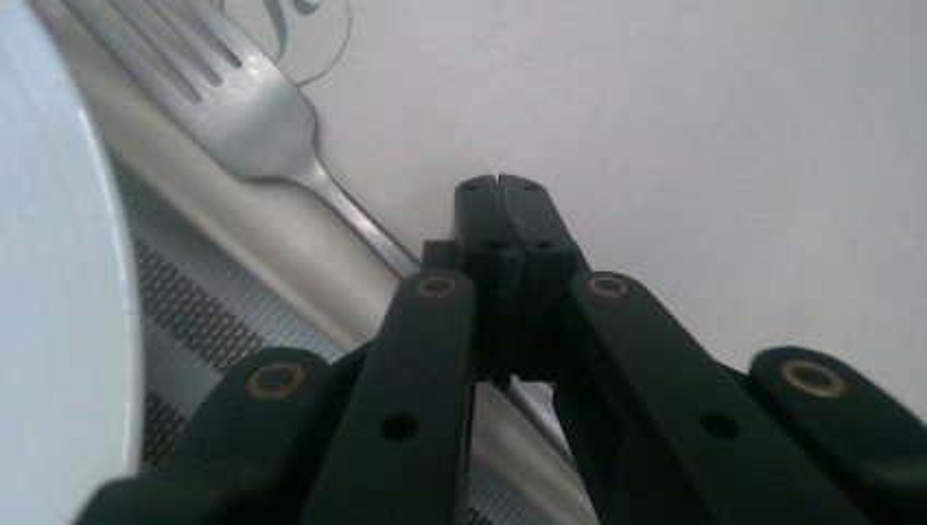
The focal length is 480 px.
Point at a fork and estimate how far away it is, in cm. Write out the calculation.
Pixel: (256, 108)
Edge pixels: (217, 159), (293, 83)
Size in the image = √((293 − 217)² + (159 − 83)²) = 107 px
True size ≈ 2.4 cm
Depth = focal length × true size / size in the image = 480 × 2.4 / 107 = 10.8 cm
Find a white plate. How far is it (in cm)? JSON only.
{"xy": [55, 285], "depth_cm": 7.1}
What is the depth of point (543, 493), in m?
0.113
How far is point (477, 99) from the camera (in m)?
0.114
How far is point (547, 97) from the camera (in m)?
0.117
